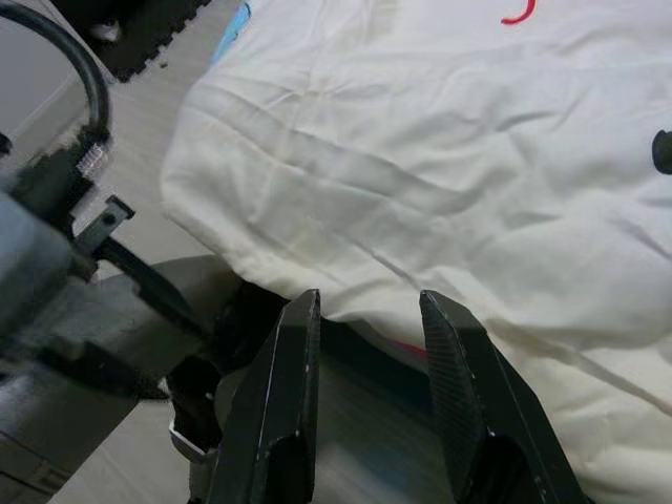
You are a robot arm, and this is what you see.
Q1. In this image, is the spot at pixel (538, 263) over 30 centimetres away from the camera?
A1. No

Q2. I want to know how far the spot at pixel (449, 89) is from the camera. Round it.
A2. Roughly 22 centimetres from the viewpoint.

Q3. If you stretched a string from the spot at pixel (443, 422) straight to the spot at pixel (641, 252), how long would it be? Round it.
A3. The distance is about 13 centimetres.

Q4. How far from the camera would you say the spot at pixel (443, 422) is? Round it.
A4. About 9 centimetres.

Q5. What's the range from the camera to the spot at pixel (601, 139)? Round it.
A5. The camera is 18 centimetres from the spot at pixel (601, 139).

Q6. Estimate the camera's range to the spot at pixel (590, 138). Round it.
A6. It's 18 centimetres away.

